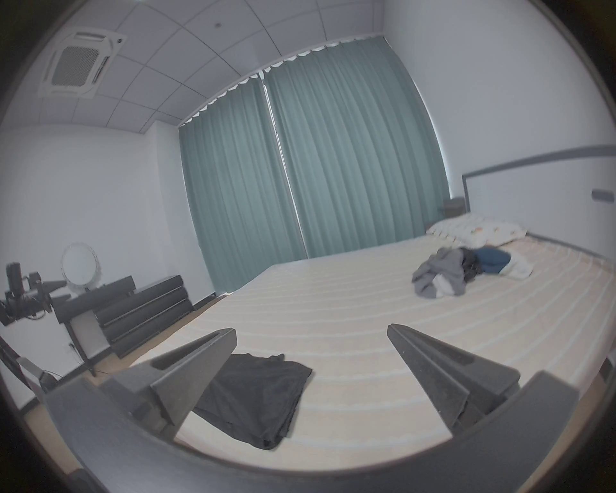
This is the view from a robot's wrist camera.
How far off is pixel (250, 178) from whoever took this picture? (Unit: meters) 1.849 meters
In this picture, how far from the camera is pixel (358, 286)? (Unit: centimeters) 74.8 centimeters
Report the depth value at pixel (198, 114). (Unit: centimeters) 182.9 centimeters
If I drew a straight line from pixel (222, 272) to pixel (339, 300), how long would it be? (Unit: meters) 2.112 meters
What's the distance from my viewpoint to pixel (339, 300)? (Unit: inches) 26.4 inches
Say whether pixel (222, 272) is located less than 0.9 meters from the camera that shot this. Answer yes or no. no
